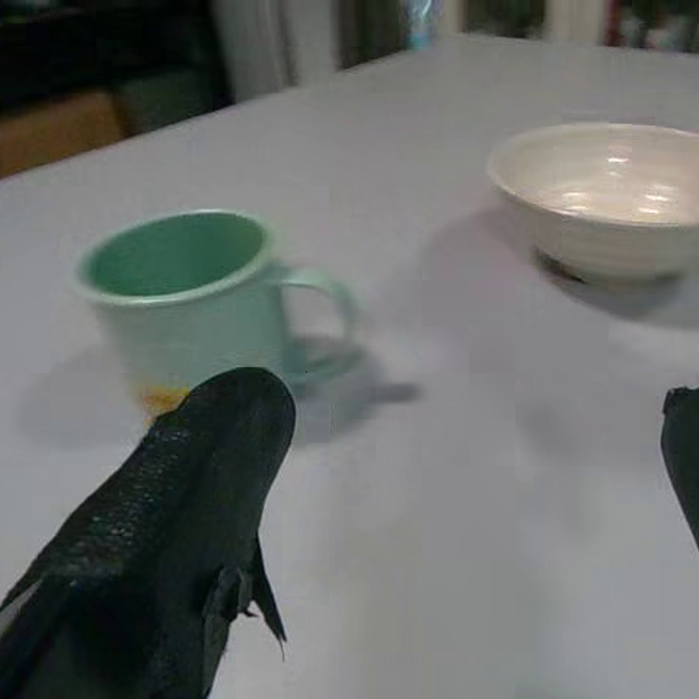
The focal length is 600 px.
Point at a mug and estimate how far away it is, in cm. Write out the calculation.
Location: (191, 312)
Edges: (104, 327), (334, 280)
Size in the image = sqrt((334 - 104)^2 + (327 - 280)^2) = 235 px
Actual size: about 8.8 cm
Distance from the camera = focal length * actual size / size in the image = 600 * 8.8 / 235 = 22.5 cm
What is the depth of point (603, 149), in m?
0.40
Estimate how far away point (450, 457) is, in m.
0.24
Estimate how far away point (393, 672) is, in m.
0.18
